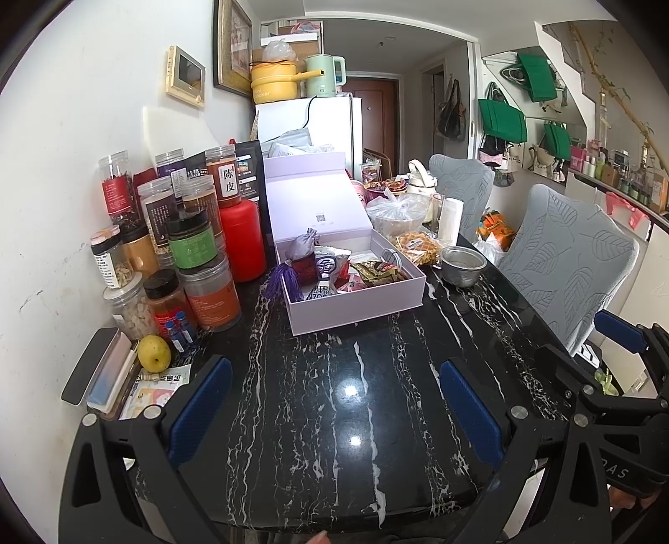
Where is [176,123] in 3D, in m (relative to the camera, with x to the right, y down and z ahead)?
(-0.404, -0.413, 0.477)

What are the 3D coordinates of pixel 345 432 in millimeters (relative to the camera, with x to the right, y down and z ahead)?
(14, 162, 244)

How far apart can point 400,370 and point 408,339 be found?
59 millimetres

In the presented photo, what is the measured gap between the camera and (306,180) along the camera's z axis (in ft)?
2.041

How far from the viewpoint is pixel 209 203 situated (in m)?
0.361

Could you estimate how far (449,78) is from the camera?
1.737 metres

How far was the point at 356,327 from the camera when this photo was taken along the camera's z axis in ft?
1.261

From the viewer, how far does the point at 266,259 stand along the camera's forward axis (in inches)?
22.73

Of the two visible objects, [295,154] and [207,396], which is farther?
[295,154]

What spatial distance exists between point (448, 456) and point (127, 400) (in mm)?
414

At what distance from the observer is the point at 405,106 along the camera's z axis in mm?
3058

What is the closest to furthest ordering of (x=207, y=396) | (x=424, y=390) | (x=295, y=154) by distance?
(x=207, y=396) < (x=424, y=390) < (x=295, y=154)

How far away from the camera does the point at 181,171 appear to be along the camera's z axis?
37.9 cm

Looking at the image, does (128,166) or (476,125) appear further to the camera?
(476,125)

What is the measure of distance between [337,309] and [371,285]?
8.7 cm

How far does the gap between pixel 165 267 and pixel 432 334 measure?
0.438m

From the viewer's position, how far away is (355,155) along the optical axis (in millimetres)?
1148
